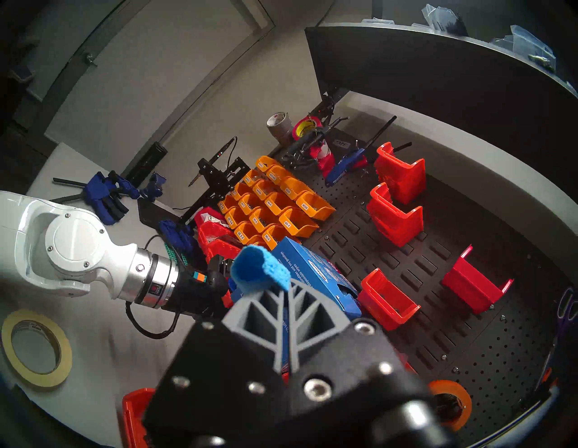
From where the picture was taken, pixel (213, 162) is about 75 cm away.
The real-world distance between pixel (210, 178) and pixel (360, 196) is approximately 51 cm.
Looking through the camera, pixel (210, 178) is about 77 cm away.
